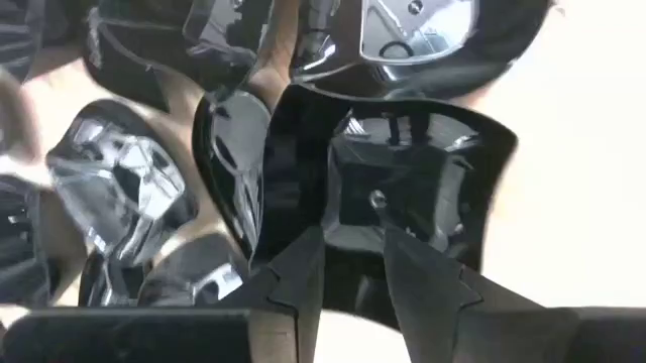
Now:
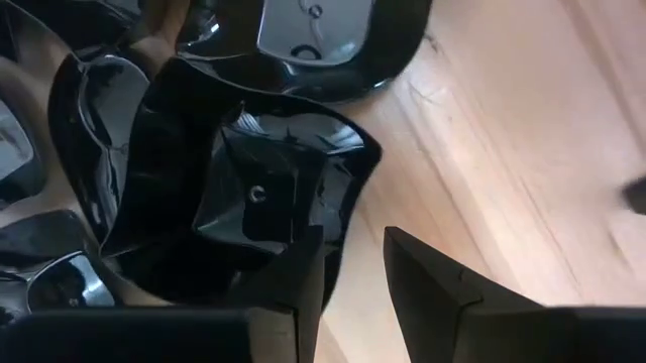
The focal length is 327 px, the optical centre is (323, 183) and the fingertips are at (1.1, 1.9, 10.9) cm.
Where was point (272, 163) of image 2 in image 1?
[387, 167]
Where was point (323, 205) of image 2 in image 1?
[450, 201]
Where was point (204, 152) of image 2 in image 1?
[323, 165]
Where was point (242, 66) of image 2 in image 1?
[349, 77]
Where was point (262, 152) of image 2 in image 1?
[377, 157]
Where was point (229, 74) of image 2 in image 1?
[338, 87]
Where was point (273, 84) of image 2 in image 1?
[378, 89]
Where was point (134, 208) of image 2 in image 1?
[272, 224]
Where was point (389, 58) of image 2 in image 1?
[508, 41]
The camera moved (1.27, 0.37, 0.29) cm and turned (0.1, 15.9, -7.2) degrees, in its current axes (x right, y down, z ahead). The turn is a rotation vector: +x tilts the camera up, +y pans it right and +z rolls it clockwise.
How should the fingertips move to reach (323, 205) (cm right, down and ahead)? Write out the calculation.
In image 1: (450, 201)
Lens distortion: small
Corrected for the turn = (450, 201) rotated by (-0.1, -15.9, 7.2) degrees = (351, 210)
Disparity in x = 351 - 323 = 28 px
Pixels from centre = 351 - 323 = 28 px
Depth = (focal length * move right - pixels from centre * move ahead) / disparity = (327 * 1.27 - 28 * 0.29) / 28 = (415.29 - 8.12) / 28 = 407.17 / 28 = 14.5 cm
Right of the camera = (x - centre x) * depth / focal length = (323 - 323) * 14.5 / 327 = 0.0 cm
Down from the camera = (y - centre y) * depth / focal length = (205 - 183) * 14.5 / 327 = 1.0 cm
From the fingertips = (right, down, depth) - fingertips = (0.0, 1.0, 14.5) - (1.1, 1.9, 10.9) = (-1.1, -0.9, 3.6) cm
If I closed now, would that point be between the fingertips? no
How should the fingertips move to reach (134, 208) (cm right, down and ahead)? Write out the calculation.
In image 1: (272, 224)
Lens distortion: small
Corrected for the turn = (272, 224) rotated by (-0.1, -15.9, 7.2) degrees = (167, 215)
Disparity in x = 167 - 134 = 33 px
Pixels from centre = 167 - 323 = -156 px
Depth = (focal length * move right - pixels from centre * move ahead) / disparity = (327 * 1.27 - (-156) * 0.29) / 33 = (415.29 - (-45.24)) / 33 = 460.53 / 33 = 14.0 cm
Right of the camera = (x - centre x) * depth / focal length = (134 - 323) * 14.0 / 327 = -8.1 cm
Down from the camera = (y - centre y) * depth / focal length = (208 - 183) * 14.0 / 327 = 1.1 cm
From the fingertips = (right, down, depth) - fingertips = (-8.1, 1.1, 14.0) - (1.1, 1.9, 10.9) = (-9.2, -0.8, 3.1) cm
If I closed now, would that point be between the fingertips? no
